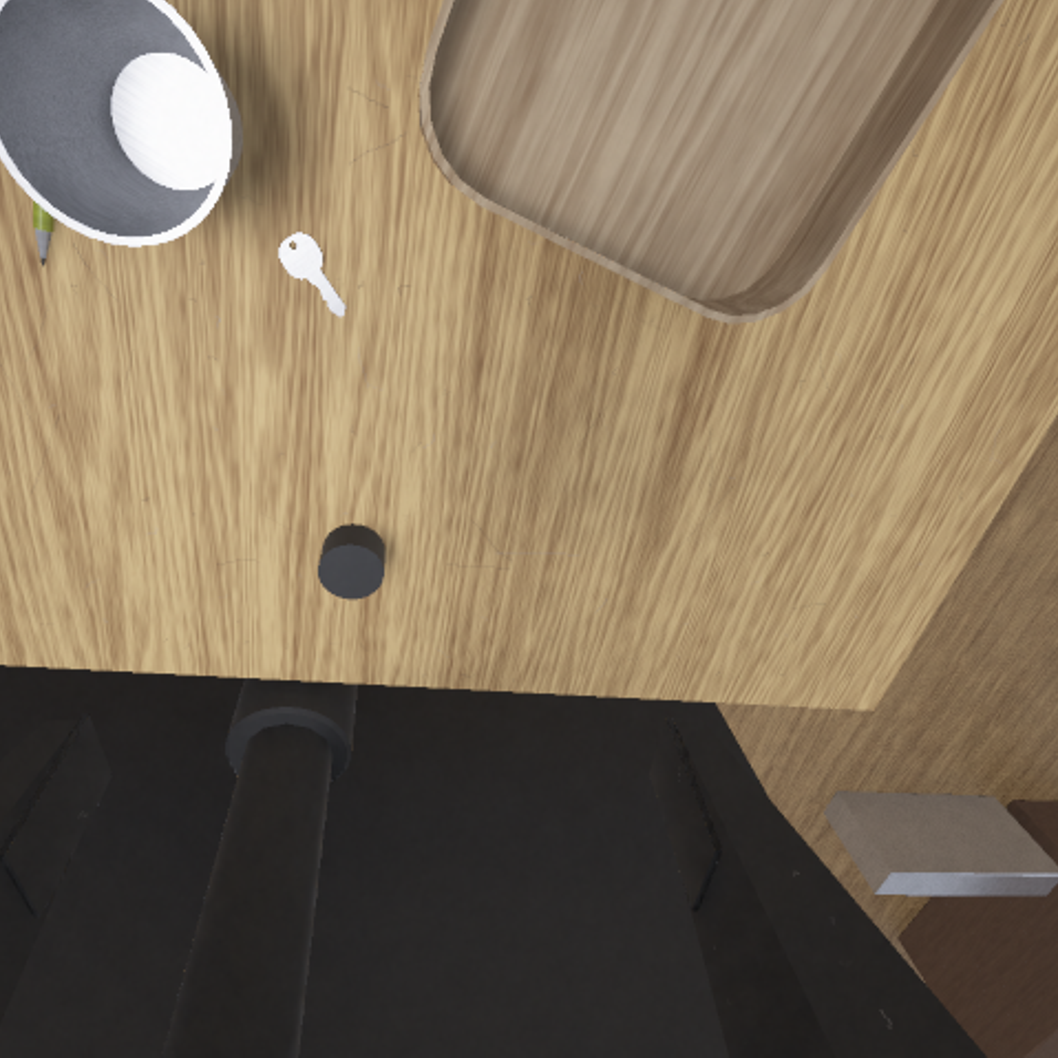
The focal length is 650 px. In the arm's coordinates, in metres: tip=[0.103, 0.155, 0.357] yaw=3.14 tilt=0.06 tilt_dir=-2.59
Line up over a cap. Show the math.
Cap: pixel (352, 562)
Where the gripper would land: (397, 356)
Offset right in the picture ≈ -0.029 m
Offset up in the picture ≈ -0.117 m
Picture right, in the arm's axes = (cos(yaw), sin(yaw)) = (cos(3.14), sin(3.14)) = (-1.000, 0.002)
Picture up, in the arm's axes = (-sin(yaw), cos(yaw)) = (-0.002, -1.000)
Move = offset right * picture right + offset up * picture up = -0.029 * (-1.000, 0.002) + (-0.117) * (-0.002, -1.000) = (0.029, 0.117) m
Goal = tip + move = (0.103, 0.155) + (0.029, 0.117) = (0.132, 0.272) m
Length of the move = sqrt(0.029^2 + 0.117^2) = 0.121 m
Lined up to begin with (within 0.02 m)? 0.121 >= 0.02, so no
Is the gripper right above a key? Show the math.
Key: pixel (310, 268)
Where the gripper would land: (397, 356)
Offset right in the picture ≈ -0.042 m
Offset up in the picture ≈ 0.044 m
Picture right, in the arm's axes = (cos(yaw), sin(yaw)) = (cos(3.14), sin(3.14)) = (-1.000, 0.002)
Picture up, in the arm's axes = (-sin(yaw), cos(yaw)) = (-0.002, -1.000)
Move = offset right * picture right + offset up * picture up = -0.042 * (-1.000, 0.002) + 0.044 * (-0.002, -1.000) = (0.042, -0.044) m
Goal = tip + move = (0.103, 0.155) + (0.042, -0.044) = (0.145, 0.111) m
Length of the move = sqrt(0.042^2 + (-0.044)^2) = 0.061 m
Lined up (within 0.02 m)? 0.061 >= 0.02, so no
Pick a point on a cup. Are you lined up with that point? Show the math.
Cup: pixel (107, 113)
Where the gripper would land: (397, 356)
Offset right in the picture ≈ -0.123 m
Offset up in the picture ≈ 0.107 m
Picture right, in the arm's axes = (cos(yaw), sin(yaw)) = (cos(3.14), sin(3.14)) = (-1.000, 0.002)
Picture up, in the arm's axes = (-sin(yaw), cos(yaw)) = (-0.002, -1.000)
Move = offset right * picture right + offset up * picture up = -0.123 * (-1.000, 0.002) + 0.107 * (-0.002, -1.000) = (0.123, -0.107) m
Goal = tip + move = (0.103, 0.155) + (0.123, -0.107) = (0.226, 0.048) m
Length of the move = sqrt(0.123^2 + (-0.107)^2) = 0.163 m
Lined up (within 0.02 m)? 0.163 >= 0.02, so no
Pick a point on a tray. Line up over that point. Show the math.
Tray: pixel (690, 127)
Where the gripper would land: (397, 356)
Offset right in the picture ≈ 0.141 m
Offset up in the picture ≈ 0.110 m
Picture right, in the arm's axes = (cos(yaw), sin(yaw)) = (cos(3.14), sin(3.14)) = (-1.000, 0.002)
Picture up, in the arm's axes = (-sin(yaw), cos(yaw)) = (-0.002, -1.000)
Move = offset right * picture right + offset up * picture up = 0.141 * (-1.000, 0.002) + 0.110 * (-0.002, -1.000) = (-0.141, -0.110) m
Goal = tip + move = (0.103, 0.155) + (-0.141, -0.110) = (-0.038, 0.045) m
Length of the move = sqrt((-0.141)^2 + (-0.110)^2) = 0.179 m
Lined up to begin with (within 0.02 m)? 0.179 >= 0.02, so no
